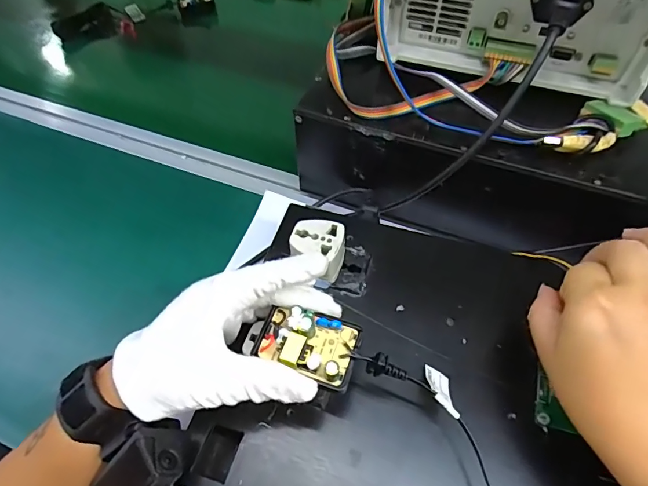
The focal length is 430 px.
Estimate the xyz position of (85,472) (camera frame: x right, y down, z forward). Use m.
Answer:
(-0.145, 0.140, 0.256)

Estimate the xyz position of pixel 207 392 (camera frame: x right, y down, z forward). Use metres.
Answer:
(-0.064, 0.082, 0.232)

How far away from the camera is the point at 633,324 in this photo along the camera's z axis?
0.676 ft

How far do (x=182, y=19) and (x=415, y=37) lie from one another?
48.2cm

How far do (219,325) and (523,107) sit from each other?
371 mm

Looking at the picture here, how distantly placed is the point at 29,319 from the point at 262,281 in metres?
0.348

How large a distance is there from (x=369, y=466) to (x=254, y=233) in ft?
0.824

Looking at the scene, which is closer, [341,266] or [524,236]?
[341,266]

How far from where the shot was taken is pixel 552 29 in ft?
0.970

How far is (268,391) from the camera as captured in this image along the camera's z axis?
0.229 metres

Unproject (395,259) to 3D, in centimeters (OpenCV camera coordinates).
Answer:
(5.7, 1.3, 34.3)

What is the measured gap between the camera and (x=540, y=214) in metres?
0.374

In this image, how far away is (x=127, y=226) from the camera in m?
0.560

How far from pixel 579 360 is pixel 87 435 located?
11.01 inches

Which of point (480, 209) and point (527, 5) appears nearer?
point (527, 5)

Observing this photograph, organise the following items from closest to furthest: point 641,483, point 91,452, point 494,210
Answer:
1. point 641,483
2. point 91,452
3. point 494,210

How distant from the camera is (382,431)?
270 mm

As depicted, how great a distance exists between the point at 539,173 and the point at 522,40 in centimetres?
11.2

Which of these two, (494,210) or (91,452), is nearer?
(91,452)

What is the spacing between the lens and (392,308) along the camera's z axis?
12.58 inches

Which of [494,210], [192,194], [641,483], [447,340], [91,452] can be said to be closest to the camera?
[641,483]

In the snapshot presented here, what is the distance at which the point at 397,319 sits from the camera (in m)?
0.315

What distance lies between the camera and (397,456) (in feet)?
0.854
